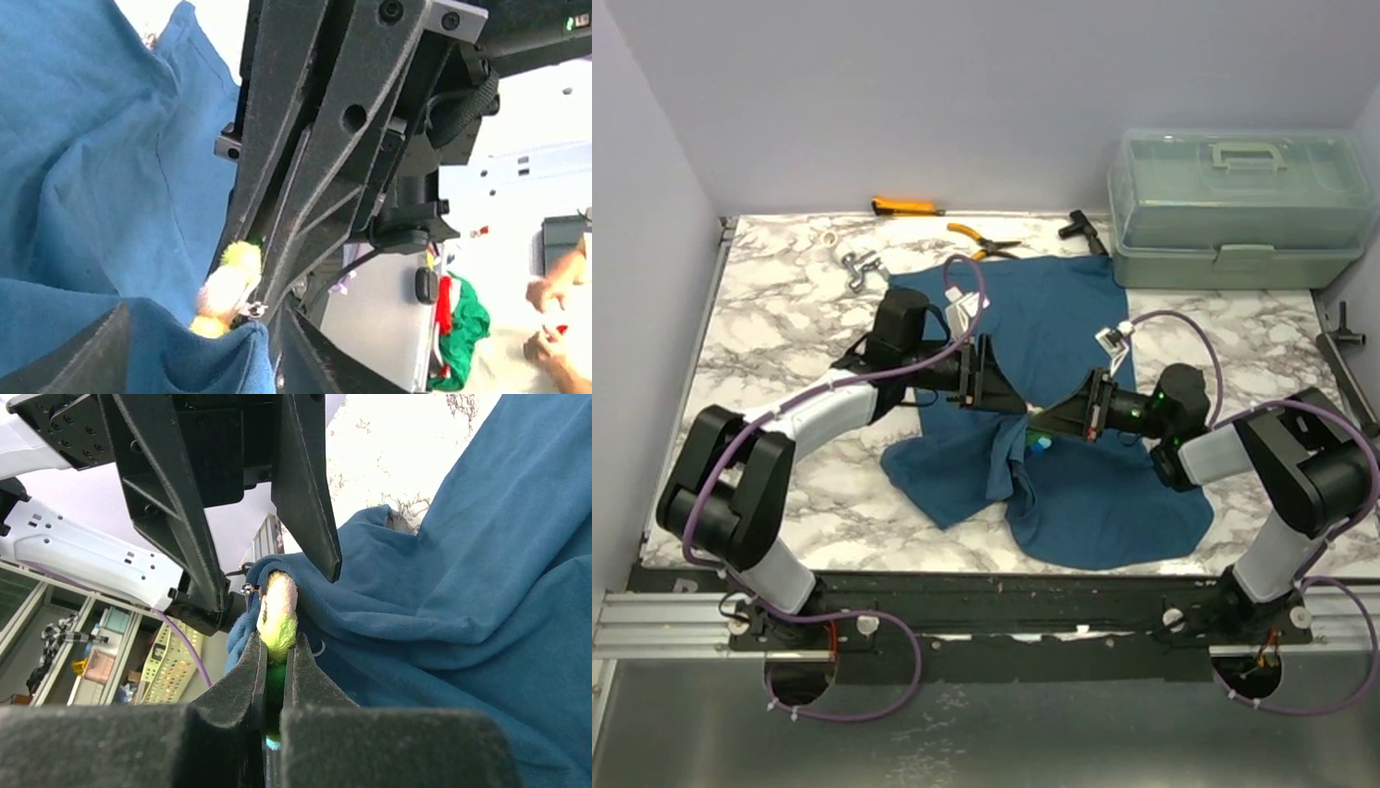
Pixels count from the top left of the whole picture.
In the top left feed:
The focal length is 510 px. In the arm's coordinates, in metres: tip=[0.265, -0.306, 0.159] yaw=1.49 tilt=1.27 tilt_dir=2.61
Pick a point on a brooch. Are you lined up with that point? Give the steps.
Brooch: at (223, 289)
Where the gripper would land if lowered straight down: (204, 320)
Offset right in the picture ~ 0.001 m
Offset up in the picture ~ 0.008 m
Picture right, in the arm's axes = (cos(yaw), sin(yaw)) = (cos(1.49), sin(1.49)) = (0.081, 0.997)
Picture up, in the arm's axes = (-sin(yaw), cos(yaw)) = (-0.997, 0.081)
Move = offset right * picture right + offset up * picture up = 0.001 * (0.081, 0.997) + 0.008 * (-0.997, 0.081) = (-0.008, 0.002) m
New position = tip + move = (0.265, -0.306) + (-0.008, 0.002) = (0.257, -0.304) m
Length of the move = sqrt((-0.008)**2 + 0.002**2) = 0.008 m
Lined up (within 0.02 m)? 0.008 < 0.02, so yes
